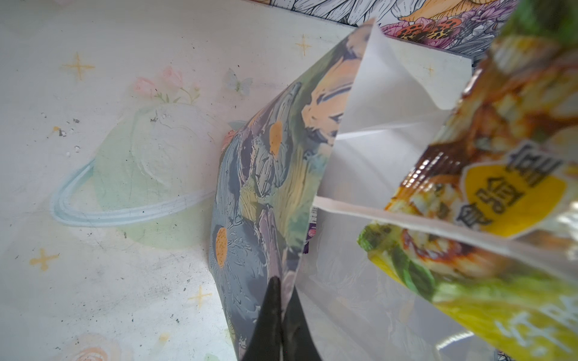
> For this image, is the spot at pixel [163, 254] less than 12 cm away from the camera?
No
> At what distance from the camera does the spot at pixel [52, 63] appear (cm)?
23.3
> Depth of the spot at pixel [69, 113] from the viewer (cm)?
24.0
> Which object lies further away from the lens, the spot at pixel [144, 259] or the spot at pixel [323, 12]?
spot at pixel [323, 12]
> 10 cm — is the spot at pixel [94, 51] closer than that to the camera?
No
